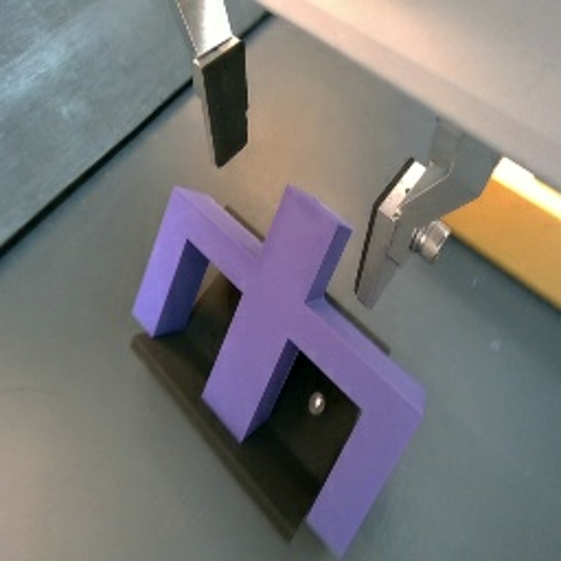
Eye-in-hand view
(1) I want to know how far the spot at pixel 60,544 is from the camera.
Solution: It's about 0.192 m away.
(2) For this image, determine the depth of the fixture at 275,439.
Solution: That's 0.201 m.
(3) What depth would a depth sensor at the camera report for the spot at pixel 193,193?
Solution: The spot at pixel 193,193 sits about 0.202 m away.
